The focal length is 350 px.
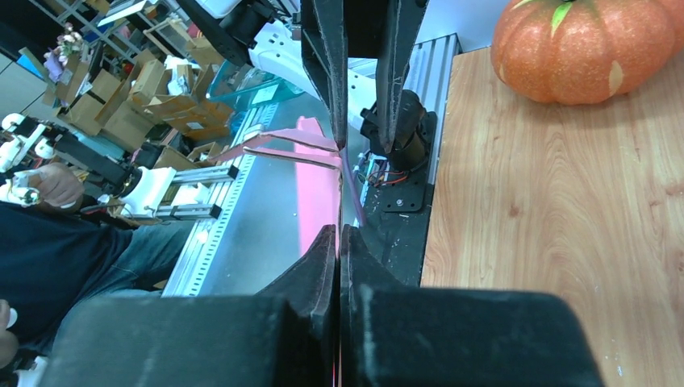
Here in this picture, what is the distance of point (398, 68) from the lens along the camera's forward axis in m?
0.183

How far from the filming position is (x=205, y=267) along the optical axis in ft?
2.433

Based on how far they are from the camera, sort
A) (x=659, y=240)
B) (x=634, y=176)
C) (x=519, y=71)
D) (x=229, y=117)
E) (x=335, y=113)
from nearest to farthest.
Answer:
1. (x=335, y=113)
2. (x=659, y=240)
3. (x=634, y=176)
4. (x=519, y=71)
5. (x=229, y=117)

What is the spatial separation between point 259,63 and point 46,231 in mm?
874

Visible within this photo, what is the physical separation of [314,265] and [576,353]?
0.234ft

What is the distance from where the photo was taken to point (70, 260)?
0.969 metres

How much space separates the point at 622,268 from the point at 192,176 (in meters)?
0.913

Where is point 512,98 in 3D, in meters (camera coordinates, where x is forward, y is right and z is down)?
(0.555, 0.281, -0.150)

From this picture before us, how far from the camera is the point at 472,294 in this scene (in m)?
0.034

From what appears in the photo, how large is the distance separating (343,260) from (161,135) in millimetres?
3794

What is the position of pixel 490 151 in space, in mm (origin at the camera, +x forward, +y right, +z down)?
(527, 233, -62)

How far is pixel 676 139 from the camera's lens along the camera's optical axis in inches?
15.93

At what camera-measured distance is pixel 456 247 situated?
480mm

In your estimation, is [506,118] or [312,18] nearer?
[312,18]

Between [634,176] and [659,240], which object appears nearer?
[659,240]

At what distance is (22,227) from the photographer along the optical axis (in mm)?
909

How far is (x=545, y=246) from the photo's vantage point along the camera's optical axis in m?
0.420
